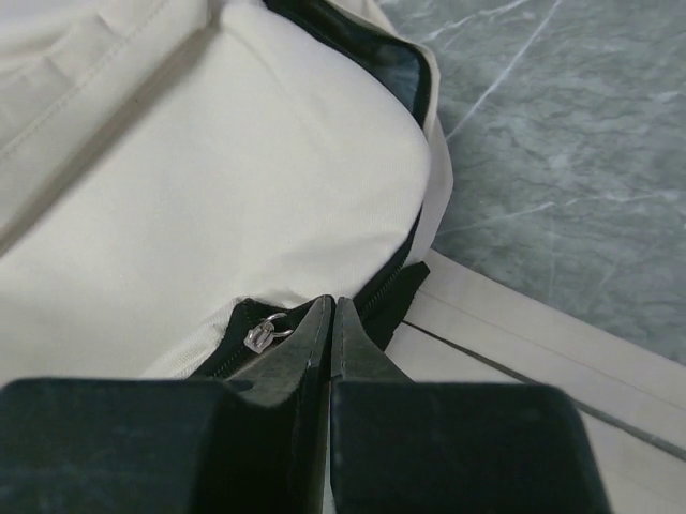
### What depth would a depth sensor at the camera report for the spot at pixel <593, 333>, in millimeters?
273 mm

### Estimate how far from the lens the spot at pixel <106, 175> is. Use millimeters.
248 mm

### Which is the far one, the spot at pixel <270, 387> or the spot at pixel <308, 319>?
The spot at pixel <308, 319>

